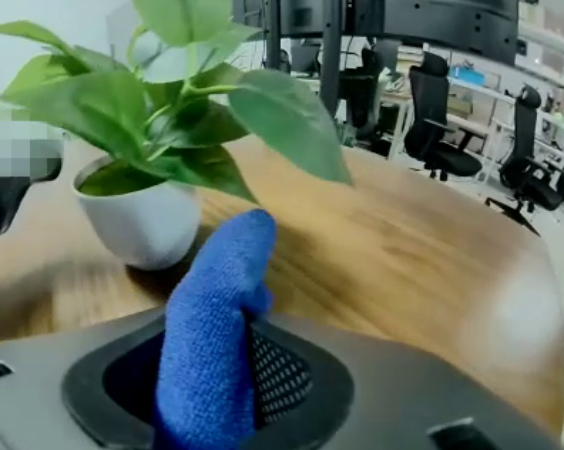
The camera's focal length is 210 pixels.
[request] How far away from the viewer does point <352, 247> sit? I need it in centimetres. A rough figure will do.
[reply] It's roughly 21 centimetres from the lens.
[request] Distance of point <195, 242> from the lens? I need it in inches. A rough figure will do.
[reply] Looks like 8 inches.
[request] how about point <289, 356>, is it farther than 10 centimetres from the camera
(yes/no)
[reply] No.
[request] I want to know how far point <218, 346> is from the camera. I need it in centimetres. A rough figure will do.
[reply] About 8 centimetres.
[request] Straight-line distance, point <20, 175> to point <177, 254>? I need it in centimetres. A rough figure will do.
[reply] Approximately 13 centimetres.
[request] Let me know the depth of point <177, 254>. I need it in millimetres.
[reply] About 151 millimetres.
